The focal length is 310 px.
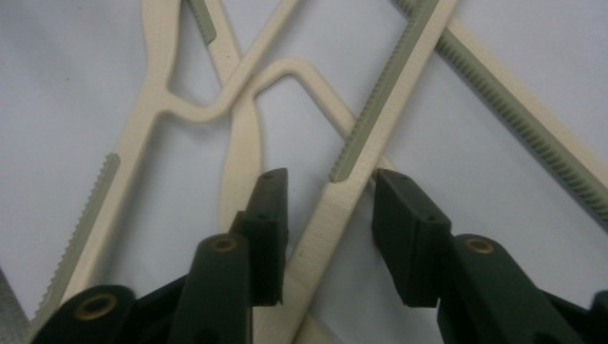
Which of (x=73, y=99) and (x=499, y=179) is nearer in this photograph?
(x=499, y=179)

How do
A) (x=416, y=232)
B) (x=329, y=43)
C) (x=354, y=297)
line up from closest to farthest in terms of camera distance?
(x=416, y=232), (x=354, y=297), (x=329, y=43)

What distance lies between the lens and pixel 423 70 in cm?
12.1

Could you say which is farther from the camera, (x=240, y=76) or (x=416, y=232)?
(x=240, y=76)

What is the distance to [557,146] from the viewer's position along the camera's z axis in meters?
0.11

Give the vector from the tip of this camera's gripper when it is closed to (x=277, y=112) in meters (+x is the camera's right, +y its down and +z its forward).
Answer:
(-0.019, -0.030, 0.010)

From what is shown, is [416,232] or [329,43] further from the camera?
[329,43]

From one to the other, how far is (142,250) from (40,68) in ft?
0.31

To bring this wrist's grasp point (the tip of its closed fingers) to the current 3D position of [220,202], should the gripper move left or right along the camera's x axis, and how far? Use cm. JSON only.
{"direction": "left", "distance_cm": 4.0}

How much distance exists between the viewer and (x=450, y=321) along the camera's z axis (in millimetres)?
64

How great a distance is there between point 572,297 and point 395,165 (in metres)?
0.07

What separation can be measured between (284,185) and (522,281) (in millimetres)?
58

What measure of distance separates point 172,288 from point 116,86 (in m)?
0.10

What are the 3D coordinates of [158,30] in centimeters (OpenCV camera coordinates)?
(-5.9, -5.7, 12.5)

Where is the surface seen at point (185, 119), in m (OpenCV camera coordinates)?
(-0.045, -0.020, 0.119)

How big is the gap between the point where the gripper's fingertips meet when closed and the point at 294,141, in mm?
23

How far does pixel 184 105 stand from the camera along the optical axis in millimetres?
119

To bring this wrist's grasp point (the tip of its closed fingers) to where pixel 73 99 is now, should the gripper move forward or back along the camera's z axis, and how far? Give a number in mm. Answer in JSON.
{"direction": "forward", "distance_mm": 18}

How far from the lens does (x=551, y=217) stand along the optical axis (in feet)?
0.35

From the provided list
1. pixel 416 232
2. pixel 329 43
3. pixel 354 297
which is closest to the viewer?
pixel 416 232

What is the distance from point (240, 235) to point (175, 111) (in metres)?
0.07

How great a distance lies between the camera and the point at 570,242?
10.4 centimetres

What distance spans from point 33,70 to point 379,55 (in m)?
0.15

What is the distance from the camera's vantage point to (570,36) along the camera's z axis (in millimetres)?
120

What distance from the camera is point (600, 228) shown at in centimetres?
10.4

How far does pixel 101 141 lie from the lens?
0.13 meters

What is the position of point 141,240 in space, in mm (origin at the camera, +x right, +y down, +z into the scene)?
(-60, 25, 116)
